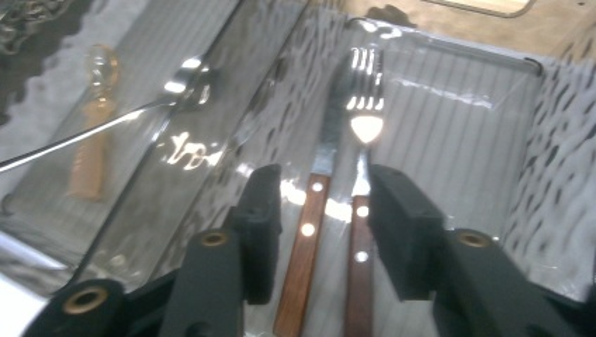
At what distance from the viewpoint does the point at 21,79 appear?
21.5 cm

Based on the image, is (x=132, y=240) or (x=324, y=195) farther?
(x=324, y=195)

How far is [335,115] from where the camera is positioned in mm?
225

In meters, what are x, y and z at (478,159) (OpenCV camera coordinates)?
(0.120, -0.006, 0.202)

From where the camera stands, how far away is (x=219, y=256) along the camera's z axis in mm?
64

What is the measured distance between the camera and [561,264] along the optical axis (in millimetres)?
126

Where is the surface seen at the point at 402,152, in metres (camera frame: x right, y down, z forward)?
(0.072, -0.011, 0.210)

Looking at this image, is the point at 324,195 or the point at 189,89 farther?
the point at 324,195

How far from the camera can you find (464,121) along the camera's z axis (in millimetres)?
213

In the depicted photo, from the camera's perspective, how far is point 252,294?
0.08m

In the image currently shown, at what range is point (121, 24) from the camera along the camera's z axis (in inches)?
10.70

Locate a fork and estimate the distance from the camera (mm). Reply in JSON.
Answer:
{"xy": [366, 127], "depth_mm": 220}

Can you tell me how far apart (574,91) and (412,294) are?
0.557 feet

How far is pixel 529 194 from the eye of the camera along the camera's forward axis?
172 millimetres

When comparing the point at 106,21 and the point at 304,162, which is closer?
the point at 304,162

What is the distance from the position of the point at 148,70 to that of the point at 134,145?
0.234 ft

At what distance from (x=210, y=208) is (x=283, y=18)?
15.6 centimetres

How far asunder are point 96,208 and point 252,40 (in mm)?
163
